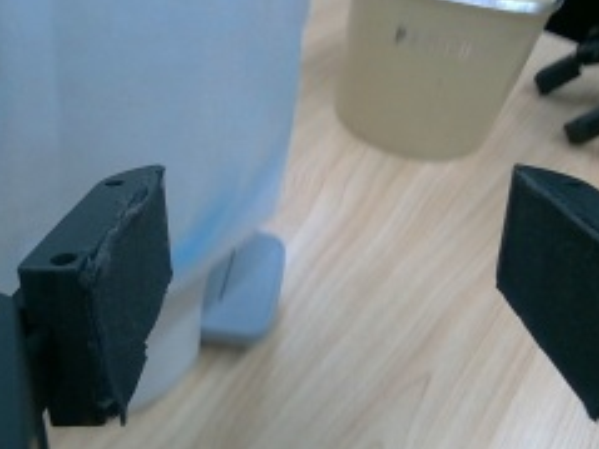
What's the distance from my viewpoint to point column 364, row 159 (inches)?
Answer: Depth: 16.5 inches.
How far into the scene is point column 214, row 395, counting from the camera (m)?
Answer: Roughly 0.275 meters.
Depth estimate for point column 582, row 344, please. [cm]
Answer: About 8.4 centimeters from the camera.
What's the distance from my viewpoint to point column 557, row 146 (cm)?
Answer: It's about 46.2 centimeters away.
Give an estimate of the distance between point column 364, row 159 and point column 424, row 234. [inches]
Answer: Around 3.3 inches, point to point.
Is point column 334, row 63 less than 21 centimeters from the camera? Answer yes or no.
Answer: no
